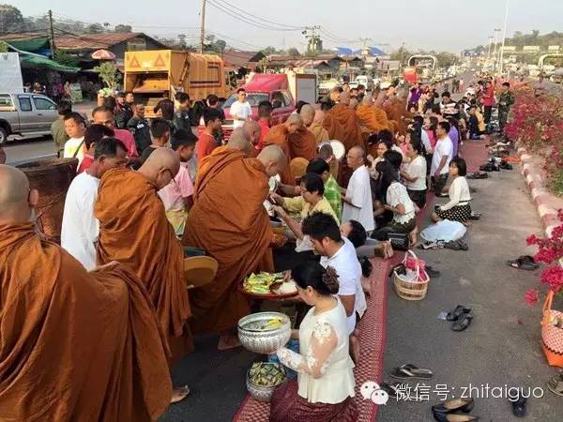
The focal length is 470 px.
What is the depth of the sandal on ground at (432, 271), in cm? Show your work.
Opposite edges: (424, 267), (440, 276)
True size ≈ 21.1 cm
Apparent size = √((440 - 424)² + (276 - 267)²) = 18 px
Distance from the camera = focal length · true size / apparent size = 470 · 21.1 / 18 = 550.9 cm
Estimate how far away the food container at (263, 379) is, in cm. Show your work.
Opposite edges: (246, 378), (286, 378)
True size ≈ 28.0 cm
Apparent size = 286 - 246 = 40 px
Distance from the camera = focal length · true size / apparent size = 470 · 28.0 / 40 = 329.0 cm
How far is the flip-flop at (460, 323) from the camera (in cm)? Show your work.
Opposite edges: (452, 330), (471, 315)
True size ≈ 23.6 cm
Apparent size = √((471 - 452)² + (330 - 315)²) = 24 px
Distance from the camera = focal length · true size / apparent size = 470 · 23.6 / 24 = 462.2 cm
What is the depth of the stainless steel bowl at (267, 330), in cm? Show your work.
Opposite edges: (237, 332), (291, 332)
True size ≈ 34.9 cm
Apparent size = 291 - 237 = 54 px
Distance from the camera = focal length · true size / apparent size = 470 · 34.9 / 54 = 303.8 cm
